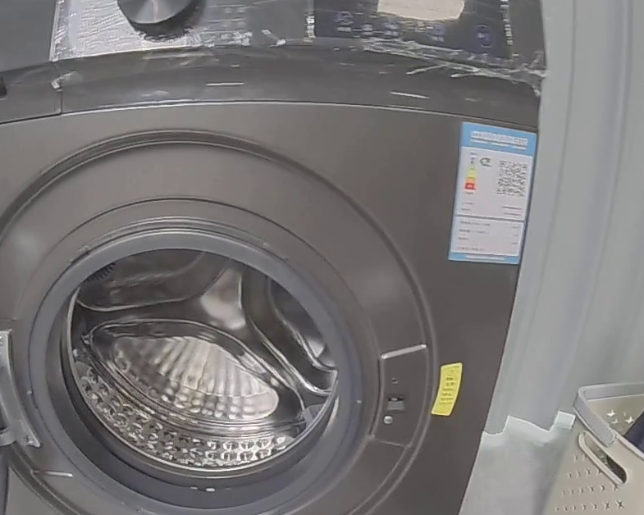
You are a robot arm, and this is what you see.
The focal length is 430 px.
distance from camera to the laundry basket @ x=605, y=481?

About 52 centimeters from the camera.

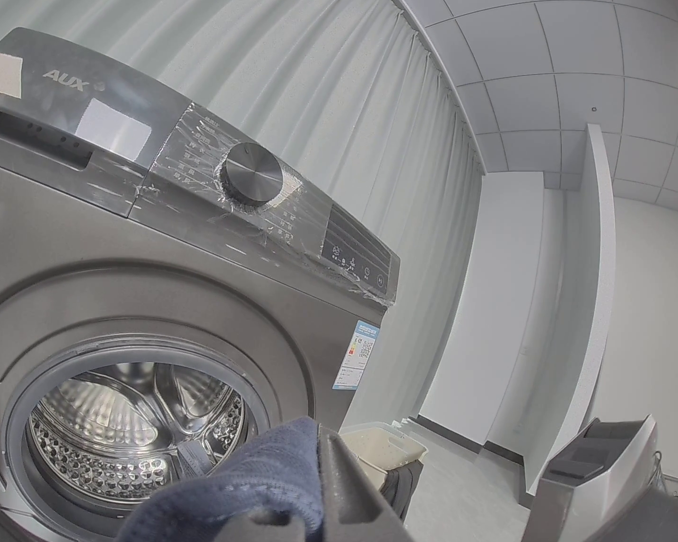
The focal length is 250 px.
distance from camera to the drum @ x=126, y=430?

About 33 centimeters from the camera.

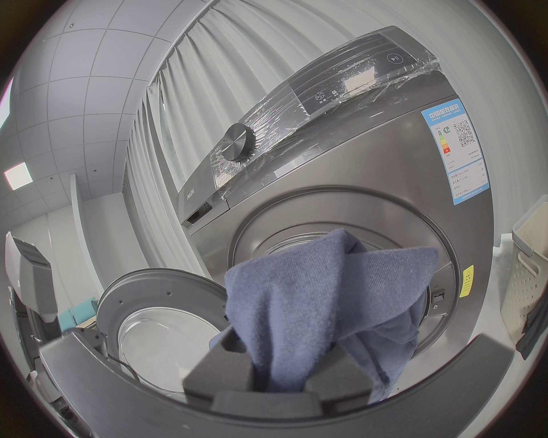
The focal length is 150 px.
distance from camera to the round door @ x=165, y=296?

About 25 centimeters from the camera.

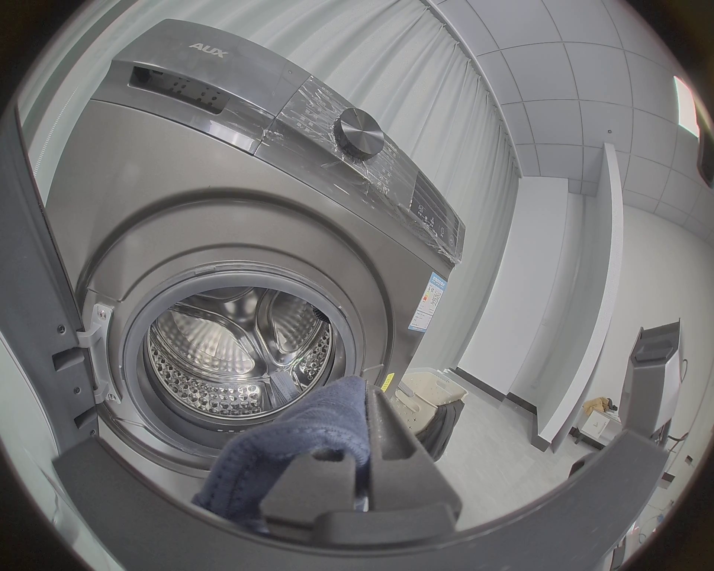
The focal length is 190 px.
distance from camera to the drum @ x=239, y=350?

About 46 centimeters from the camera.

